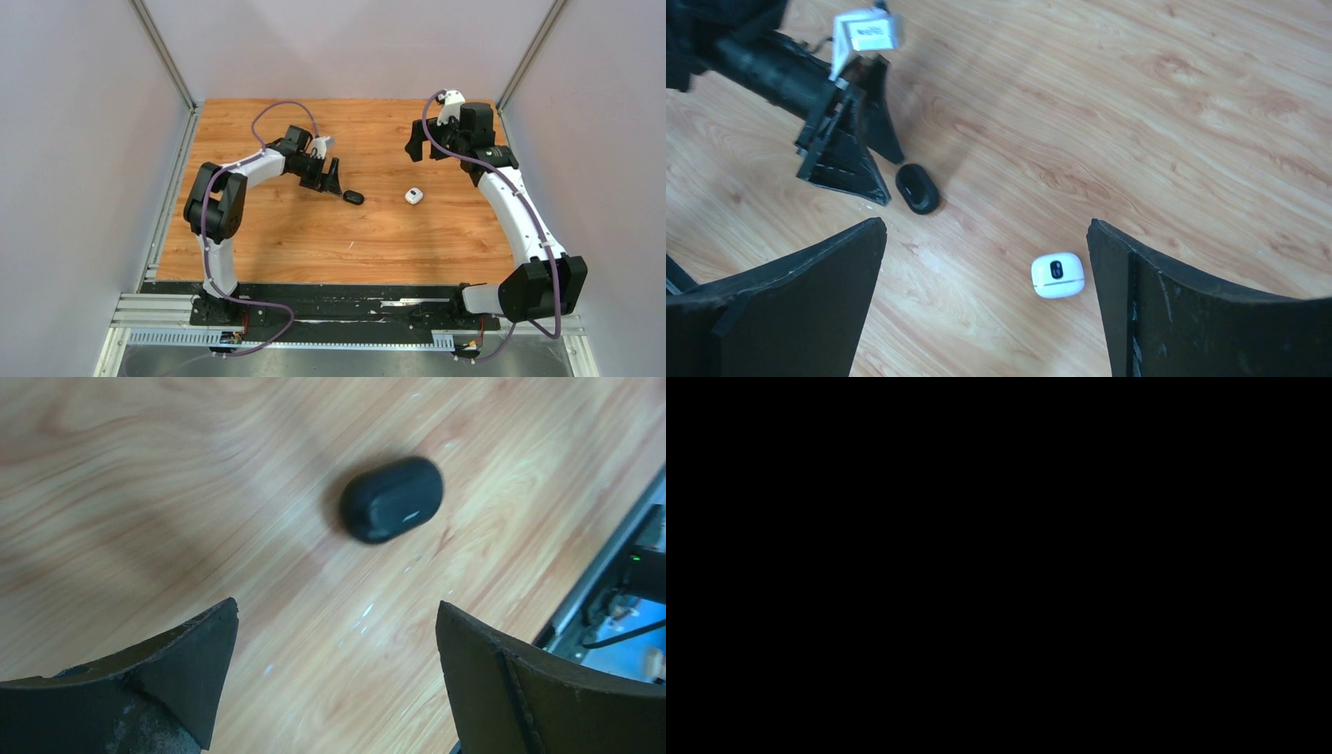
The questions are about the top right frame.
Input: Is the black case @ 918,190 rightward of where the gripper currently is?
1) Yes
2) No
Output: 2) No
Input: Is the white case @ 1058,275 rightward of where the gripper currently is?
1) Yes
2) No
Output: 1) Yes
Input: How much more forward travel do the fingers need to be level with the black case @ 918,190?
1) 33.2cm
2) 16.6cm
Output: 2) 16.6cm
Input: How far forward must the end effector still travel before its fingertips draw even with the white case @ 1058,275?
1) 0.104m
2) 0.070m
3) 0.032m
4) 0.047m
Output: 2) 0.070m
